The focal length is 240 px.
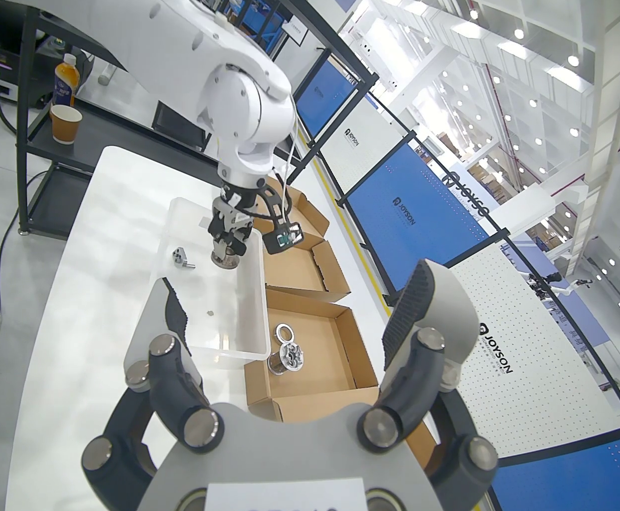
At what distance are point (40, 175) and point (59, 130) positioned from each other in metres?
0.476

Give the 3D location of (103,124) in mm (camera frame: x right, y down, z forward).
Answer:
(-795, -501, 846)

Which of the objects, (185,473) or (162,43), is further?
(162,43)

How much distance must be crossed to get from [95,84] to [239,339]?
7.401 feet

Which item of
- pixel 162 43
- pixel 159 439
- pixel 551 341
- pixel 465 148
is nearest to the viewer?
pixel 162 43

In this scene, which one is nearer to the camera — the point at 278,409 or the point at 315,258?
the point at 278,409

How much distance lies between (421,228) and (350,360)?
8.676 feet

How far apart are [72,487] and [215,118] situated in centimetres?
44.4

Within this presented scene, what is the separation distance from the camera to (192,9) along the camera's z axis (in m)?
0.228

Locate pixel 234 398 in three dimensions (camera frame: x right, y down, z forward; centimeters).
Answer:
(-12.5, 23.7, 39.3)

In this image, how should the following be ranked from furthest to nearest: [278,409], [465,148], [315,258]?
1. [465,148]
2. [315,258]
3. [278,409]

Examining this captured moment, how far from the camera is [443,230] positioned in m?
2.752

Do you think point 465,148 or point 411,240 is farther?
point 465,148

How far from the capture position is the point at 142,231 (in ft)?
1.497

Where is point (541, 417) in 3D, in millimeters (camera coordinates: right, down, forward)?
(1519, 1062, 1508)

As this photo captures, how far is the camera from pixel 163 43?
0.759 feet

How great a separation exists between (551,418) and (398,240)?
6.570ft

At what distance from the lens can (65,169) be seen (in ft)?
2.959

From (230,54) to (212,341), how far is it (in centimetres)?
41.7

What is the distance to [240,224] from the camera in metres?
0.406

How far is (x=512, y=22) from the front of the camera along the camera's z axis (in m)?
3.221

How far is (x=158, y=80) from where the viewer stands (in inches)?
10.15

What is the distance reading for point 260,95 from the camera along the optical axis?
0.267 metres
